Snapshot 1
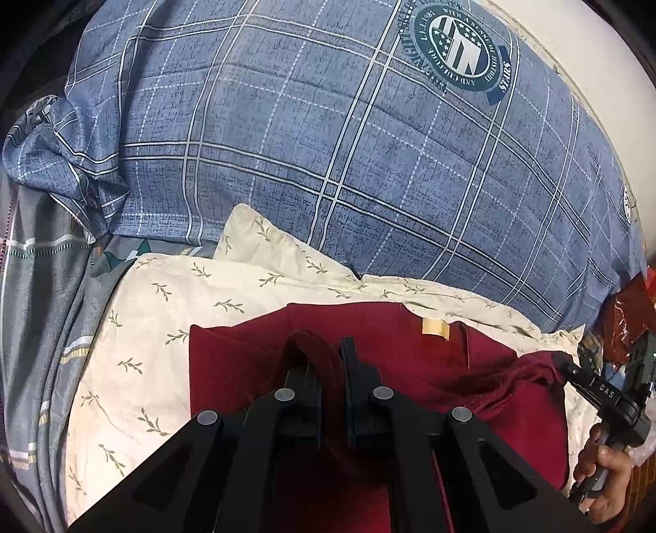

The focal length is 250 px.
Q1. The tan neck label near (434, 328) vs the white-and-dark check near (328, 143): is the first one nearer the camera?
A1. no

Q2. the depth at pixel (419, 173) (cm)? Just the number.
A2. 23.1

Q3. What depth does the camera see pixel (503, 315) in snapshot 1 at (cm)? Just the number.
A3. 32.5

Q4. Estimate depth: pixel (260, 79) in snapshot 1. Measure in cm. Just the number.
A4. 17.6

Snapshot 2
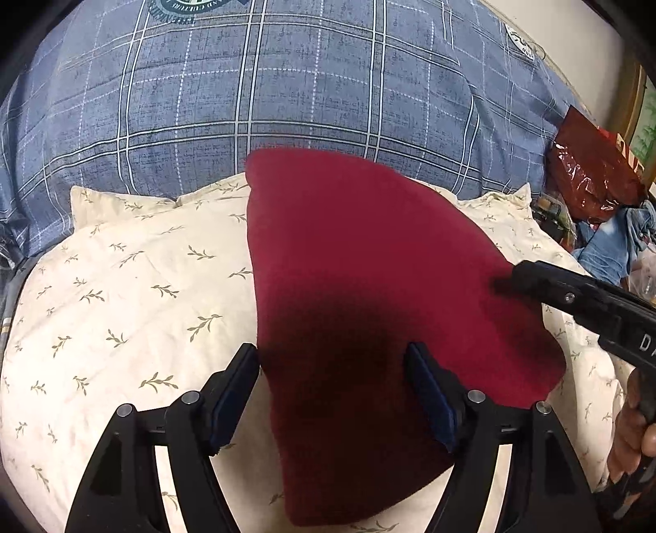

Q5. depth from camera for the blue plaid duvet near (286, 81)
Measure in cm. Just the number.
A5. 20.7

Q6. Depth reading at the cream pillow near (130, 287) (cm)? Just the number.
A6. 15.0

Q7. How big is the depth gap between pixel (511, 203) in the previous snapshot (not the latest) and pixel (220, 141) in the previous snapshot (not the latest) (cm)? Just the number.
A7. 5.3

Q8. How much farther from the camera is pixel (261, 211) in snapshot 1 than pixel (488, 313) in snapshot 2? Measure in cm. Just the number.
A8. 10.2

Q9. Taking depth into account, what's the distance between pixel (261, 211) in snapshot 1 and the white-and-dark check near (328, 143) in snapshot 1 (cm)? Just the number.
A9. 9.2

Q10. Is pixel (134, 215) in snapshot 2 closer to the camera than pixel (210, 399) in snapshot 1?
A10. no

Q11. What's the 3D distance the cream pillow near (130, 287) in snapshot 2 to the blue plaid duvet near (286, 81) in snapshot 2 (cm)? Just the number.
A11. 25.0

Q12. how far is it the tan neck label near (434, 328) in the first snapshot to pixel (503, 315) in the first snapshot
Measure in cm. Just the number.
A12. 17.8

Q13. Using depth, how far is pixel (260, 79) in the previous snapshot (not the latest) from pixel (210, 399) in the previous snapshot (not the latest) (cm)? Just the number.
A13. 26.3

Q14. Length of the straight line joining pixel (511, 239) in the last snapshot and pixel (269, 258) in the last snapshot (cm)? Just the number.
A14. 32.8

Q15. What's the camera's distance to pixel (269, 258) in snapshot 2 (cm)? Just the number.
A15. 12.8

